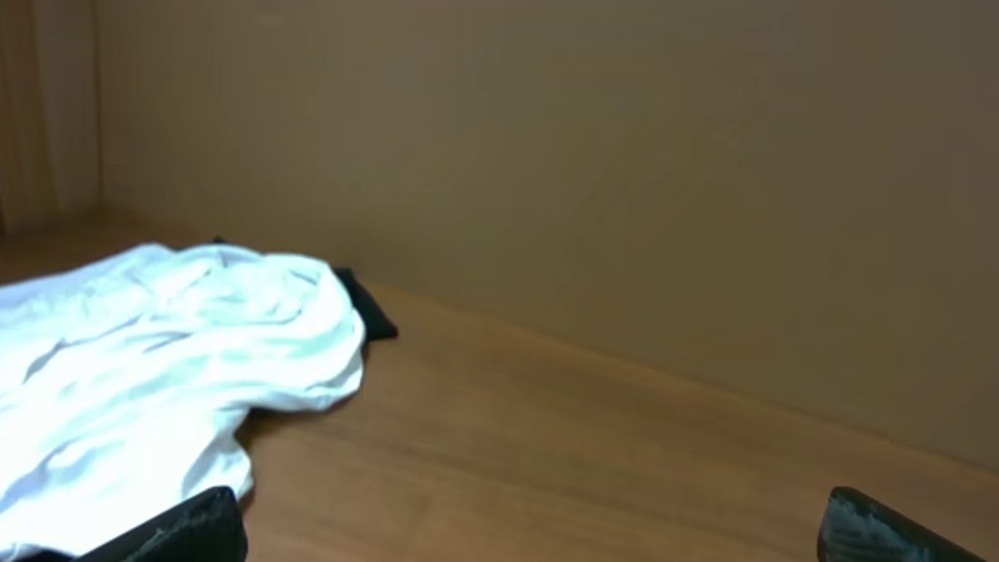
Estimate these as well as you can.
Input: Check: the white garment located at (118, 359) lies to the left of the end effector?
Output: Yes
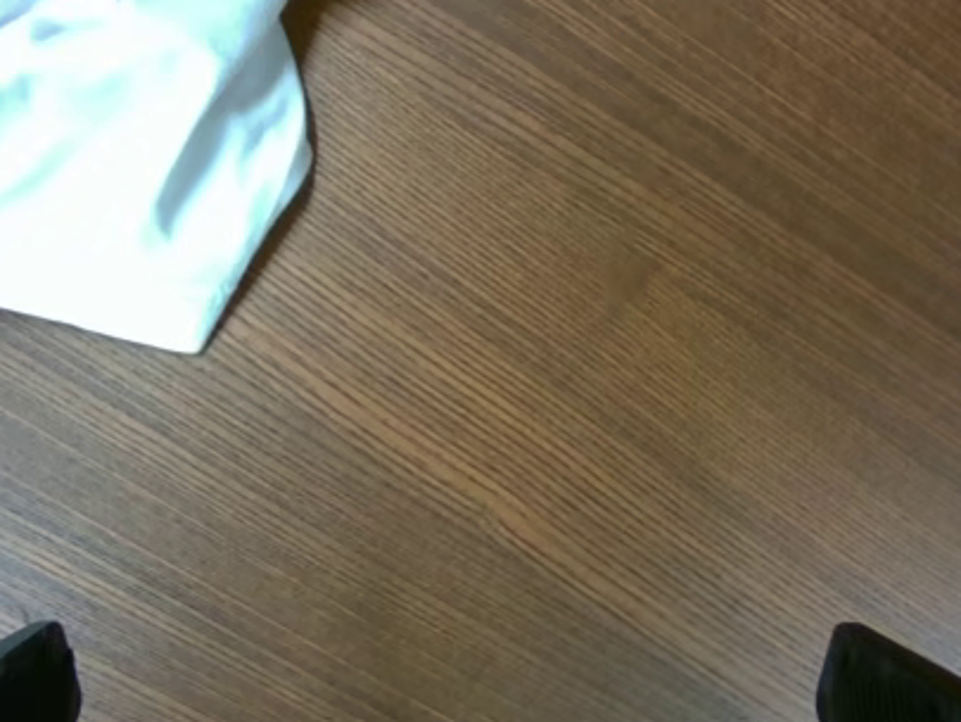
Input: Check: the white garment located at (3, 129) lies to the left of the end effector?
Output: Yes
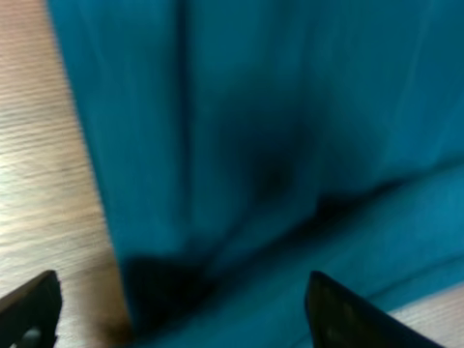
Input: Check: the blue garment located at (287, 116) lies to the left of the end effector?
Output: No
